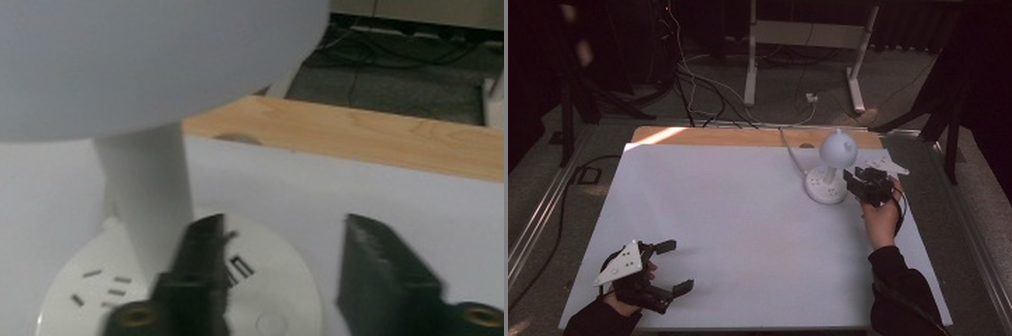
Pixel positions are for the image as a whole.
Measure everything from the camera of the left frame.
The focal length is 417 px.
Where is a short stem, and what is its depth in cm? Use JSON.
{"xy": [145, 205], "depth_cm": 11.4}
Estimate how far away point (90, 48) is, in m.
0.062
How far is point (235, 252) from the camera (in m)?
0.188
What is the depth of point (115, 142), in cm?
9.7
